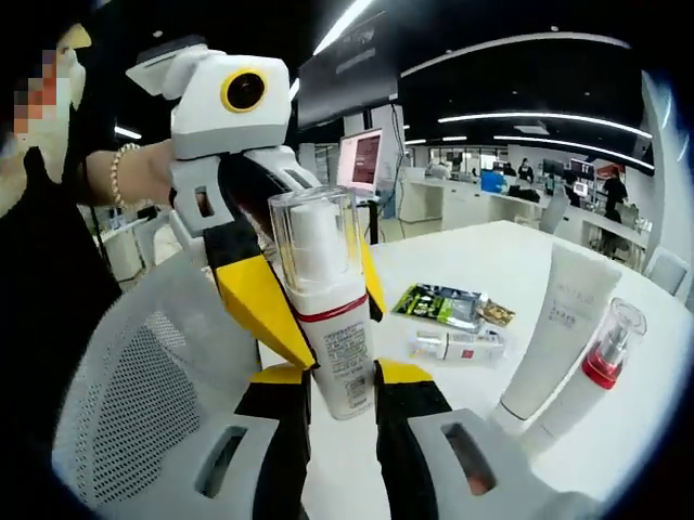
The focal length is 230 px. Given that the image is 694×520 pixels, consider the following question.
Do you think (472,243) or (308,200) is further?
(472,243)

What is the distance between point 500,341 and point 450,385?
88 mm

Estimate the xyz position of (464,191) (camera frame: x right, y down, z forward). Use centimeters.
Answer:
(149.4, -86.2, 246.7)

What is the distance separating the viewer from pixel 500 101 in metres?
2.872

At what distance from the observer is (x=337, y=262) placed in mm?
75

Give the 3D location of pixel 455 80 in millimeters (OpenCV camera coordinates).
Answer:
(1948, -3134, 2698)

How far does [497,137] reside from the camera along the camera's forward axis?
406.8cm

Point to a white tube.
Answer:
(555, 325)

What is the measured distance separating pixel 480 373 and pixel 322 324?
0.262 m

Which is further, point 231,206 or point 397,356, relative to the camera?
point 397,356

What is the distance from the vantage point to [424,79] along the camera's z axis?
2937 mm

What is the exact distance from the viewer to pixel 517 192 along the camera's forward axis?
6.450ft

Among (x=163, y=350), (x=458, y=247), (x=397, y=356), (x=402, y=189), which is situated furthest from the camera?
(x=402, y=189)

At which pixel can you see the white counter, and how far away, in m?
[510,260], 0.525 m

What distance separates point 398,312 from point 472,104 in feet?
17.385

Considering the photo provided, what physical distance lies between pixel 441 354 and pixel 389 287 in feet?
0.704

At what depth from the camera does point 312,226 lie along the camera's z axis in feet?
0.230

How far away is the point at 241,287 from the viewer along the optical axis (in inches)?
3.05

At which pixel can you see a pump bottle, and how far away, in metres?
(325, 314), 0.077 metres

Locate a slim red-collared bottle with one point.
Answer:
[594, 374]

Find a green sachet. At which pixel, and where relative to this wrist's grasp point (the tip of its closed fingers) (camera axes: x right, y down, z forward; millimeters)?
[439,303], offset (158, 21, 248)

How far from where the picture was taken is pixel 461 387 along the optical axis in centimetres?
21.4
